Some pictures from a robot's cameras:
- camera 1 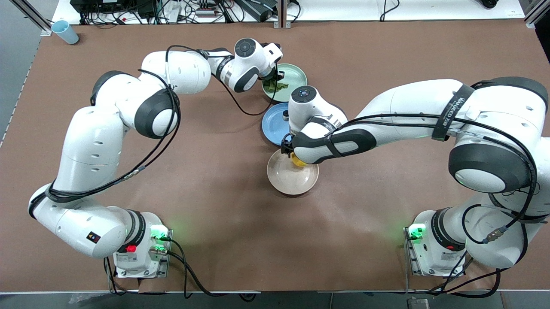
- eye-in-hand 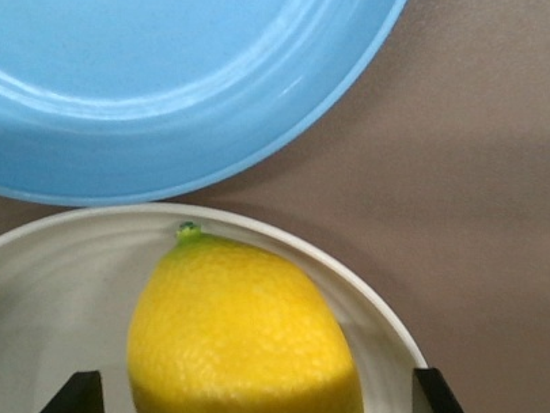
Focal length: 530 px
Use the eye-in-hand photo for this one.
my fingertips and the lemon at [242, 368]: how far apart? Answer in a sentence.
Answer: The lemon at [242, 368] is located 0.032 m from the end effector's fingertips.
